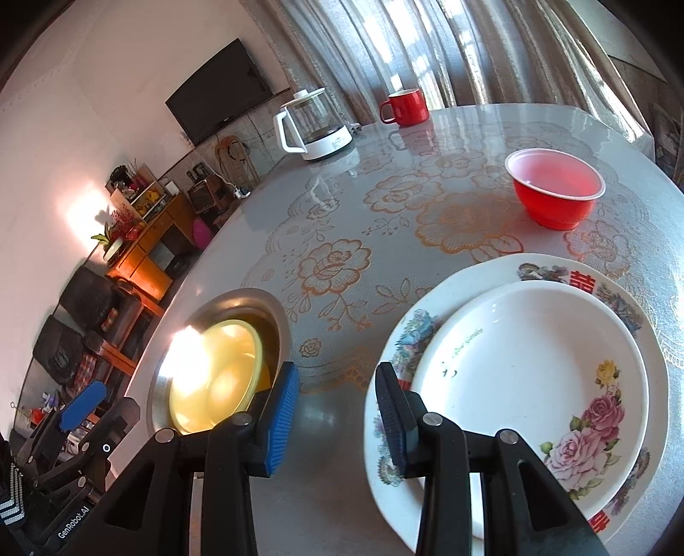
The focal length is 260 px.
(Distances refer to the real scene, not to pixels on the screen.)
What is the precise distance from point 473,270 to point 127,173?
11.338 feet

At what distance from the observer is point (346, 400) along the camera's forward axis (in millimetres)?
186

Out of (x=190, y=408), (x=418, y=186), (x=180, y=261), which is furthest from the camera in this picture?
(x=180, y=261)

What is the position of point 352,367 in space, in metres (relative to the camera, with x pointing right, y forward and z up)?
(0.013, 0.202, -0.054)

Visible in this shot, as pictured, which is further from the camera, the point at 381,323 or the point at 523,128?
the point at 523,128

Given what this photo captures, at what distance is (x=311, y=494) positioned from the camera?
146mm

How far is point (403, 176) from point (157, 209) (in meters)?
2.97

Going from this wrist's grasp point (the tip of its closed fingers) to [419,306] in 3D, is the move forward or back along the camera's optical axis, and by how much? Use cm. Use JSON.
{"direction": "forward", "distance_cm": 3.2}

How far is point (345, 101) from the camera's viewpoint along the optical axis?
56.10 inches

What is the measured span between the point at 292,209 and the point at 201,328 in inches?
11.01

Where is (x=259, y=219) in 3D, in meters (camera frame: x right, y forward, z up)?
(-0.147, 0.476, 0.153)

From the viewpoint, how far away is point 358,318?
9.08 inches

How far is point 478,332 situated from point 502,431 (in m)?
0.09

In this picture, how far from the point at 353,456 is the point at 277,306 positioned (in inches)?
4.92

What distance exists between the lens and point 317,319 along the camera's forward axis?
25.0 centimetres

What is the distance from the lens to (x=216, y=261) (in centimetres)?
44.4

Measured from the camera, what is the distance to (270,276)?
0.33 m

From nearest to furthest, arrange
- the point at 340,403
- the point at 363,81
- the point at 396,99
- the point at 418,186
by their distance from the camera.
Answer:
1. the point at 340,403
2. the point at 418,186
3. the point at 396,99
4. the point at 363,81

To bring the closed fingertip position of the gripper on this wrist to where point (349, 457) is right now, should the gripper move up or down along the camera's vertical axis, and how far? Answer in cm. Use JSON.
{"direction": "down", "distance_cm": 7.1}

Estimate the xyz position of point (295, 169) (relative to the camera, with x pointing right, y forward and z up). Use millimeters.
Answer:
(-103, 602, 328)

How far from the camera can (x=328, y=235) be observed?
335 mm

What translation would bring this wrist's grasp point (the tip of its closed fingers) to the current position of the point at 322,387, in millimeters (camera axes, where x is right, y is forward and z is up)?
(-12, 72, -34)

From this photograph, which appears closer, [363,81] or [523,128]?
[523,128]

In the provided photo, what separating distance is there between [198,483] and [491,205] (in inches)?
16.66

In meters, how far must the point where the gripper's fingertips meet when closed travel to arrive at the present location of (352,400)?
0.07

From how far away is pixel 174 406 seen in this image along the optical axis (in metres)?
0.20
